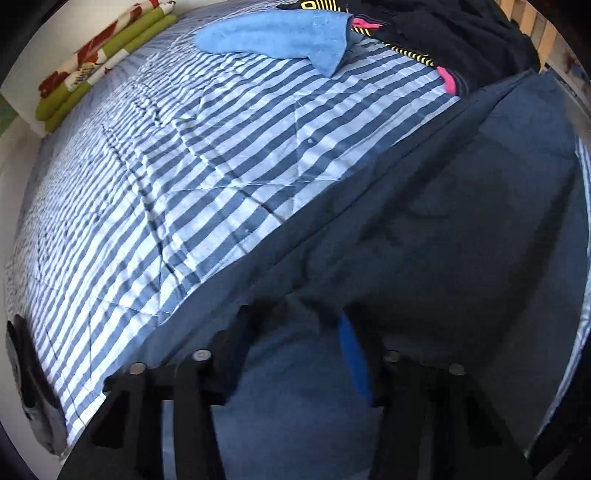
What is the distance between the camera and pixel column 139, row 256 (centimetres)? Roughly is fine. Approximately 15 centimetres.
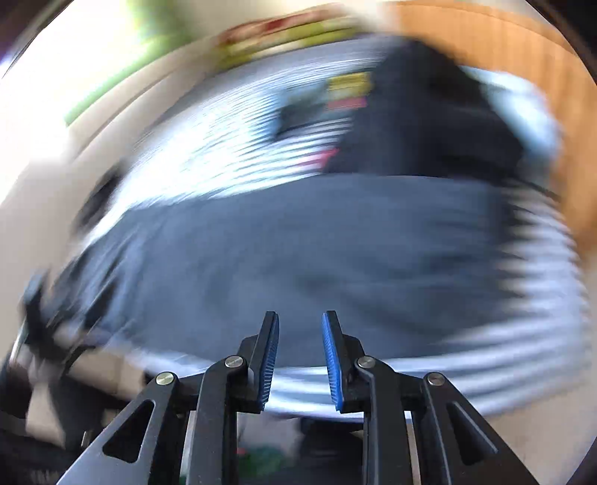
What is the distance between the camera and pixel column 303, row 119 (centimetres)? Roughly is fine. Approximately 35 centimetres.
